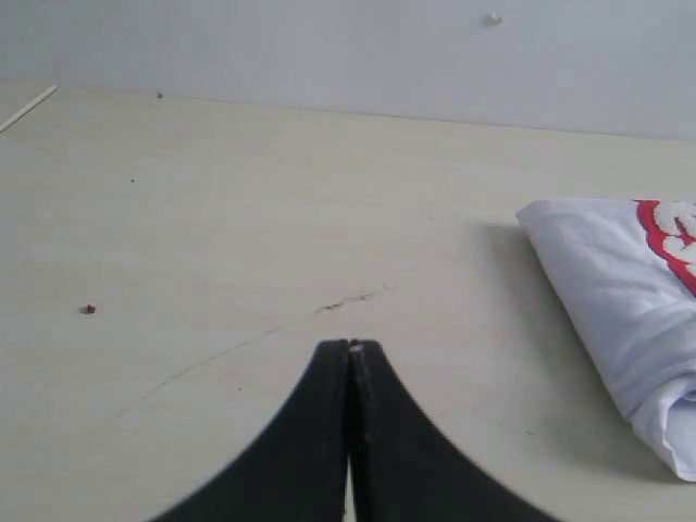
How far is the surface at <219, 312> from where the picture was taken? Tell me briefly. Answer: Looks like 37 centimetres.
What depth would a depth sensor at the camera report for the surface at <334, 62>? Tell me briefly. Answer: Maybe 64 centimetres.
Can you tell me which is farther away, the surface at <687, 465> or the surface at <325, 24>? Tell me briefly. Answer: the surface at <325, 24>
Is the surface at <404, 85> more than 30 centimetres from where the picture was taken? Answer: yes
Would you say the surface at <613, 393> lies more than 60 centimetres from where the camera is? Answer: no
